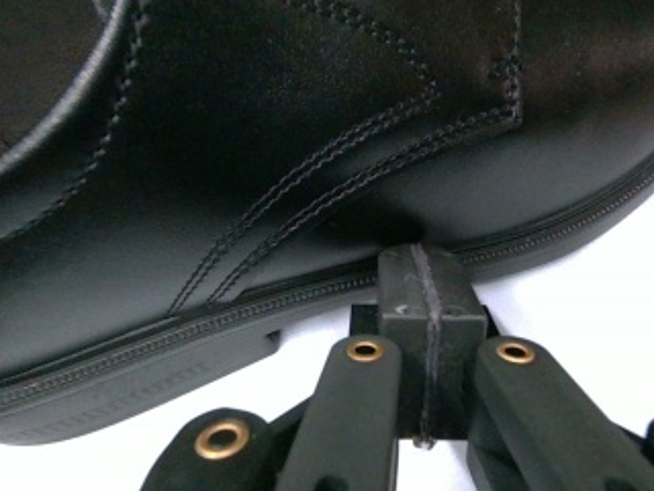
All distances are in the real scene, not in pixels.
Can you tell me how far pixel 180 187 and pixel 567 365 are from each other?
0.336 ft

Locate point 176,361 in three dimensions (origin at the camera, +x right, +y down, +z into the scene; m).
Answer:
(-0.031, 0.024, 0.094)

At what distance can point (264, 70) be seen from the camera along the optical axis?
0.07m

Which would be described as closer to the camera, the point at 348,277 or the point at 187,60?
the point at 187,60

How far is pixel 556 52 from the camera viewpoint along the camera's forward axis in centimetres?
8.4

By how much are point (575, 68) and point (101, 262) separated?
10.2 cm

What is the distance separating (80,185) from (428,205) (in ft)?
0.19

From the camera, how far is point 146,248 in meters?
0.09

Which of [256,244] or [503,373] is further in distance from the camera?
[256,244]

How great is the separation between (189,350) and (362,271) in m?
0.04

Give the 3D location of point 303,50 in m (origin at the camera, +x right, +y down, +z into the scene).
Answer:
(-0.004, -0.030, 0.070)

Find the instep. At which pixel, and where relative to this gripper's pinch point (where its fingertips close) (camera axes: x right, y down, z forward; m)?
(330, 136), offset (-0.019, -0.026, -0.029)

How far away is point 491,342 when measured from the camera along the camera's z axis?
2.74 inches

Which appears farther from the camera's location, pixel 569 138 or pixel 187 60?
pixel 569 138

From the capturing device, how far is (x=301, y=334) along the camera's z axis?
12.4 centimetres

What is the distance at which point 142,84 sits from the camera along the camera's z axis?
0.208ft

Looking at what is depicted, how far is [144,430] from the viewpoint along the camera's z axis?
0.12 m

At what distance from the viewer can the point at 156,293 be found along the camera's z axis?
0.10 metres
